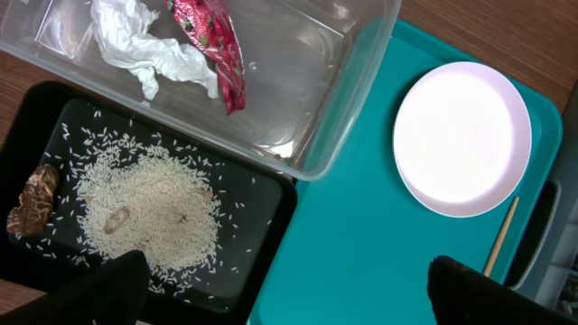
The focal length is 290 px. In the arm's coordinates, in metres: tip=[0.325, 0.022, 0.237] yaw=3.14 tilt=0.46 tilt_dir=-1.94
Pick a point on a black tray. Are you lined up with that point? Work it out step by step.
Black tray: at (55, 105)
Where the gripper would land: (253, 186)
Error right in the image ≈ -0.199 m
Error up in the image ≈ 0.084 m
Image right, in the arm's axes = (cos(yaw), sin(yaw)) = (cos(3.14), sin(3.14)) = (-1.000, 0.002)
Image up, in the arm's axes = (-sin(yaw), cos(yaw)) = (-0.002, -1.000)
Move = error right × image right + error up × image up = -0.199 × (-1.000, 0.002) + 0.084 × (-0.002, -1.000) = (0.199, -0.084) m
Goal = tip + move = (0.325, 0.022) + (0.199, -0.084) = (0.524, -0.062) m
Length of the move = √(0.199² + (-0.084)²) = 0.216 m
Lined up (within 0.02 m)? 0.216 ≥ 0.02, so no
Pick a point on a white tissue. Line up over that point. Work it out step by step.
White tissue: at (133, 51)
Where the gripper would land: (253, 186)
Error right in the image ≈ -0.112 m
Error up in the image ≈ 0.129 m
Image right, in the arm's axes = (cos(yaw), sin(yaw)) = (cos(3.14), sin(3.14)) = (-1.000, 0.002)
Image up, in the arm's axes = (-sin(yaw), cos(yaw)) = (-0.002, -1.000)
Move = error right × image right + error up × image up = -0.112 × (-1.000, 0.002) + 0.129 × (-0.002, -1.000) = (0.112, -0.129) m
Goal = tip + move = (0.325, 0.022) + (0.112, -0.129) = (0.437, -0.107) m
Length of the move = √(0.112² + (-0.129)²) = 0.171 m
Lined up before moving (within 0.02 m)? 0.171 ≥ 0.02, so no
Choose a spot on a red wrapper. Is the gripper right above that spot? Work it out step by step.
Red wrapper: at (201, 14)
Where the gripper would land: (253, 186)
Error right in the image ≈ -0.052 m
Error up in the image ≈ 0.170 m
Image right, in the arm's axes = (cos(yaw), sin(yaw)) = (cos(3.14), sin(3.14)) = (-1.000, 0.002)
Image up, in the arm's axes = (-sin(yaw), cos(yaw)) = (-0.002, -1.000)
Move = error right × image right + error up × image up = -0.052 × (-1.000, 0.002) + 0.170 × (-0.002, -1.000) = (0.052, -0.170) m
Goal = tip + move = (0.325, 0.022) + (0.052, -0.170) = (0.377, -0.148) m
Length of the move = √(0.052² + (-0.170)²) = 0.178 m
Lined up (within 0.02 m)? 0.178 ≥ 0.02, so no
